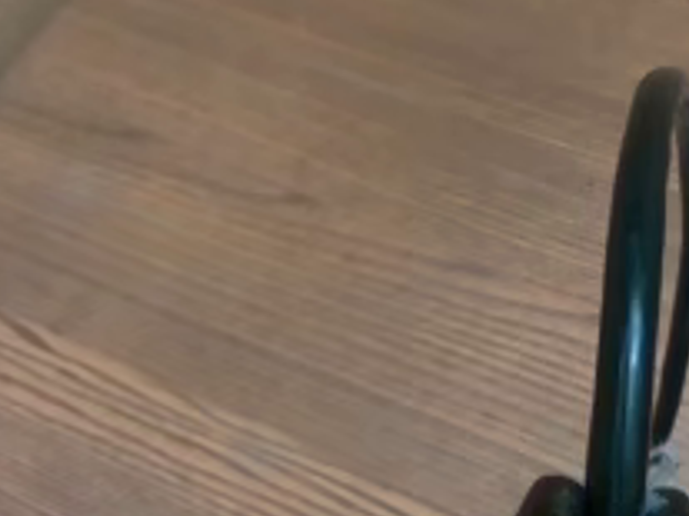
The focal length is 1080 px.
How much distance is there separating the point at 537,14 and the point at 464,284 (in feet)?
0.594

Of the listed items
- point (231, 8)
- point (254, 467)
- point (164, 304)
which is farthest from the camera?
point (231, 8)

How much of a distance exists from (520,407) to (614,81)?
20.1cm

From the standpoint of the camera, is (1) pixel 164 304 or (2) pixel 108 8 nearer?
(1) pixel 164 304

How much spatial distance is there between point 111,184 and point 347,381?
0.187 meters

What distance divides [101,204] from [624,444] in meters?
0.591

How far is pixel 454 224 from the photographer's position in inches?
23.67

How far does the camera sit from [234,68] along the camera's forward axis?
0.678 m

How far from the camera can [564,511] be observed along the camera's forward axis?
0.280 ft

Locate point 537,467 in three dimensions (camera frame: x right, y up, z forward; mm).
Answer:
(95, -103, 536)

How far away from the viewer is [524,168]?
1.985 feet

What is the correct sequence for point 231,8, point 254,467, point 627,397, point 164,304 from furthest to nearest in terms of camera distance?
1. point 231,8
2. point 164,304
3. point 254,467
4. point 627,397

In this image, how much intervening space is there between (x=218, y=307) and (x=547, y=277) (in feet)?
0.573

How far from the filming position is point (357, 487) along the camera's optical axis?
554 mm

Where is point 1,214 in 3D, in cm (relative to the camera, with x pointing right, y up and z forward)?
(-18.3, 2.6, 66.8)

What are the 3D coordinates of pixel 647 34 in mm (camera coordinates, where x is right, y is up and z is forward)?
(179, 133, 624)

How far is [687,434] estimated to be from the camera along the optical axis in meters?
0.522

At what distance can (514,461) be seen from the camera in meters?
0.539

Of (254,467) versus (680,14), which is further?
(680,14)

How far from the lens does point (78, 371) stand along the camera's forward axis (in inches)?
24.25

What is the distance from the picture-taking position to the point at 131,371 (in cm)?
60.9

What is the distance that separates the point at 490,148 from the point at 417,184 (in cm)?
4.6

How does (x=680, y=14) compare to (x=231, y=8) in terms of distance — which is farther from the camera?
(x=231, y=8)
